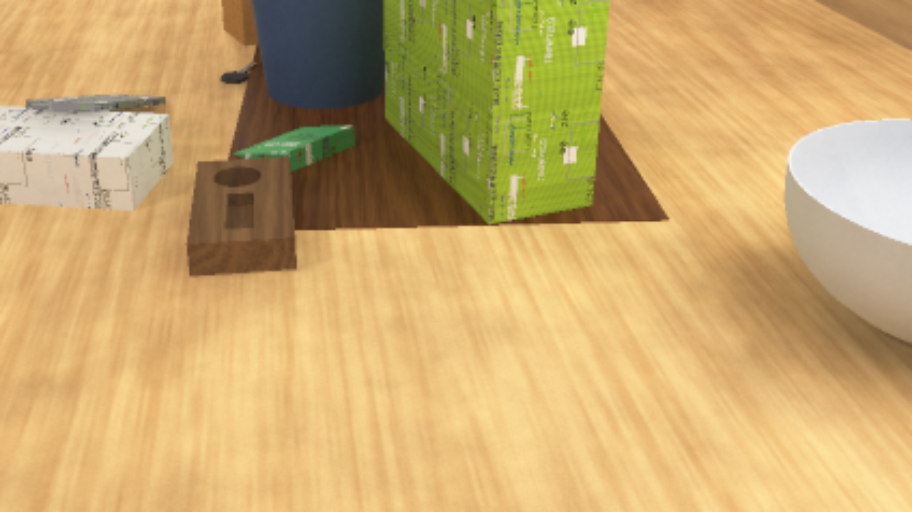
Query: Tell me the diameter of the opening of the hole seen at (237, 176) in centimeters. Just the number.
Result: 2.7
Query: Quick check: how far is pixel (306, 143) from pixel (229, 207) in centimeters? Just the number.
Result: 9.5
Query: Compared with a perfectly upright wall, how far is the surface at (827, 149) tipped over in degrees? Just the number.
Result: 4
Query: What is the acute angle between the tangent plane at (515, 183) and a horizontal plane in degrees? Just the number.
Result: 90
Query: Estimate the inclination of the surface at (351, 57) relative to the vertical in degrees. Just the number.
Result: 6
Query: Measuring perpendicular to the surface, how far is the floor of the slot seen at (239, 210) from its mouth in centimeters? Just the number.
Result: 0.7
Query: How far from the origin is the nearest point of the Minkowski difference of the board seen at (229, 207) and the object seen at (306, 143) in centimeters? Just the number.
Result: 1.5
